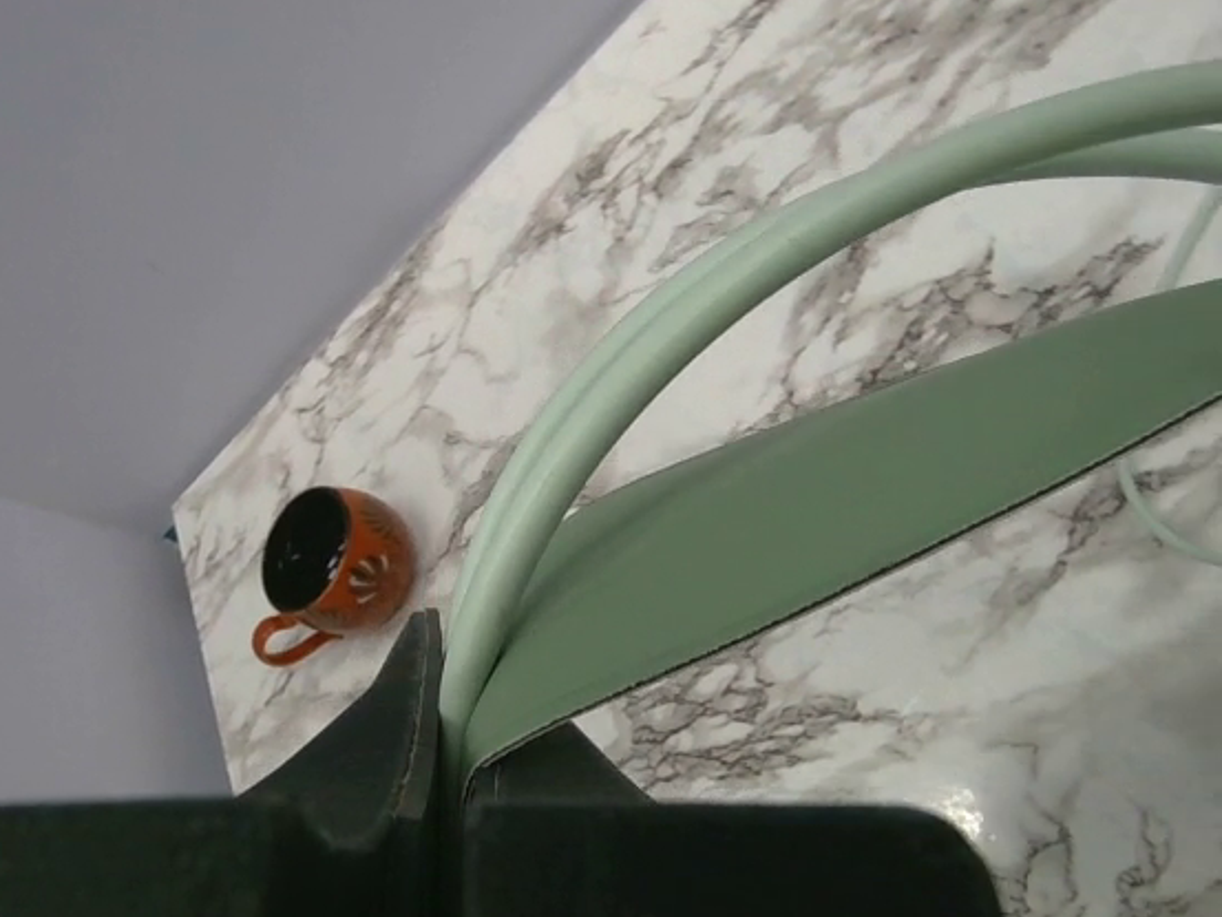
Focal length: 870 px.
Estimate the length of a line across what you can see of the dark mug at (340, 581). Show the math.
Physical size ≈ 8.7 cm
Edge pixels: (261, 571), (410, 590)
Size in the image = √((410 - 261)² + (590 - 571)²) = 150 px
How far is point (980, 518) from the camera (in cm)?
9.2
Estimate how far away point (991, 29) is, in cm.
37.8
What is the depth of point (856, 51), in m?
0.417
